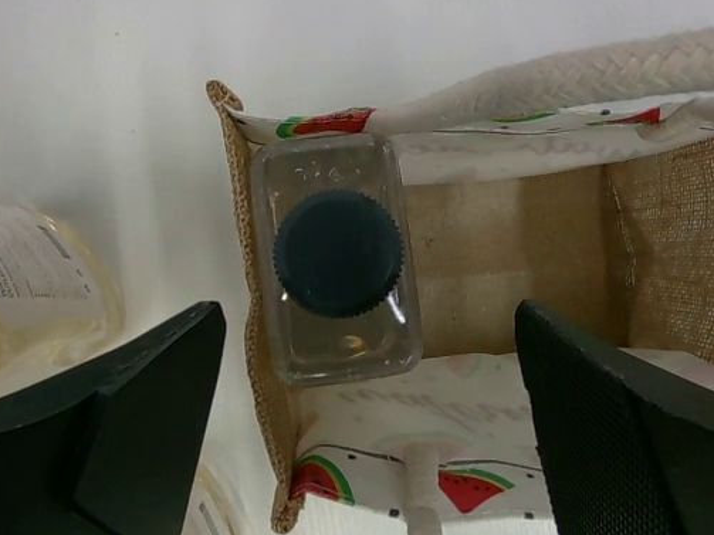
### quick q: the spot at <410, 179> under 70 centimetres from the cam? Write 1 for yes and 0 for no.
1

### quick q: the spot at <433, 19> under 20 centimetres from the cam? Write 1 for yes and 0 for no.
0

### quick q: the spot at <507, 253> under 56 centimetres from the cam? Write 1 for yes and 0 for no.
1

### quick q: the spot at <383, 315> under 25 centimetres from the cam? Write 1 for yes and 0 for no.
1

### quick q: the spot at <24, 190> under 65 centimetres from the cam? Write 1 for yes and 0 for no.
1

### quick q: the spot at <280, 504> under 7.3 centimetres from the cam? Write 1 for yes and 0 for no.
0

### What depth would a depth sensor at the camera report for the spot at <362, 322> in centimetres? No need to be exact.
Around 16 centimetres

